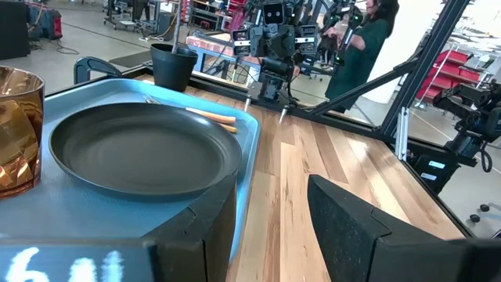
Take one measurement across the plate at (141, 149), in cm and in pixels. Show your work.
True size: about 24.5 cm
Edge pixels: (51, 149), (239, 149)
Apparent size = 239 - 51 = 188 px
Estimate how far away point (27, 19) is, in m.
2.975
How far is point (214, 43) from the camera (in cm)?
172.5
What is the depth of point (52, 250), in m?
0.036
